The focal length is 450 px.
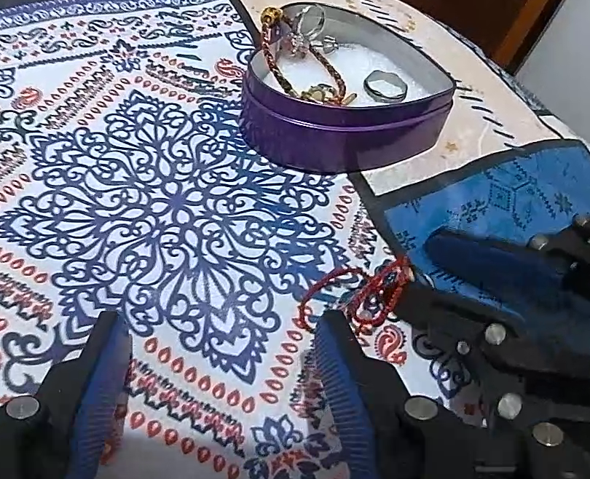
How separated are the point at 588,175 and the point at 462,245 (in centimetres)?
14.7

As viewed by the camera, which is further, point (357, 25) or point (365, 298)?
point (357, 25)

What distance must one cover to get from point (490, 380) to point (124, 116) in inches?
7.21

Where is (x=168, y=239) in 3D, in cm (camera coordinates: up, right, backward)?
(0.0, -4.6, -15.9)

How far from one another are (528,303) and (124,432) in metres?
0.16

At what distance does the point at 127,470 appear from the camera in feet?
0.32

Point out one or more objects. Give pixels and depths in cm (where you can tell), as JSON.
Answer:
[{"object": "purple heart-shaped tin", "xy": [342, 129], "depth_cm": 17.6}, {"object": "red string bracelet", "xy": [364, 295]}]

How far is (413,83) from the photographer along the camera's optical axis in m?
0.21

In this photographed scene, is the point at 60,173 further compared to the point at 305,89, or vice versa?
the point at 305,89

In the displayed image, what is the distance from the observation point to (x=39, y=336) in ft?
0.36

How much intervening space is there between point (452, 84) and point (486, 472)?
17.6 cm

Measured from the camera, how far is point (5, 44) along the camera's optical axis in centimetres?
19.2

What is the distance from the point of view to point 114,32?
219 millimetres

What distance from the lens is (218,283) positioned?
154 mm

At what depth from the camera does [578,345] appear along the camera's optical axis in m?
0.17

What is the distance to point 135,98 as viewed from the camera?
0.20 meters

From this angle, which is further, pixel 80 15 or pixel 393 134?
pixel 80 15

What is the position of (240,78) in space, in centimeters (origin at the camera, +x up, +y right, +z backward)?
(8.6, -2.8, -22.7)
